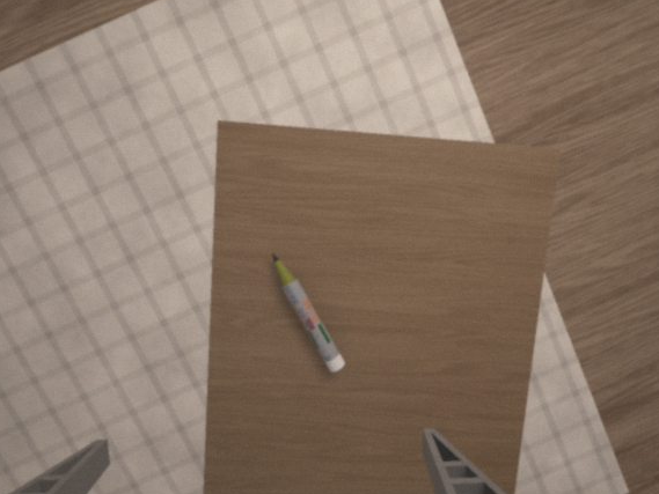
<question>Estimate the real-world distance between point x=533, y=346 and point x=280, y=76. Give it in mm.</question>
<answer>About 320 millimeters, straight-line.</answer>
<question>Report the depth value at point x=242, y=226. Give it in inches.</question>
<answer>Around 15.0 inches.</answer>
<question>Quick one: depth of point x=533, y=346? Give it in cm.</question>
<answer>The camera is 39.9 centimeters from point x=533, y=346.</answer>
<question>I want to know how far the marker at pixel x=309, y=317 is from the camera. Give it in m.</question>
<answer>0.377 meters, roughly.</answer>
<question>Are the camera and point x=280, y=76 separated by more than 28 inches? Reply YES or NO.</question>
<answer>NO</answer>
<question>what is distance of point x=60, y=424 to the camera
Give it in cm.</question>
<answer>Somewhere near 40.1 centimeters.</answer>
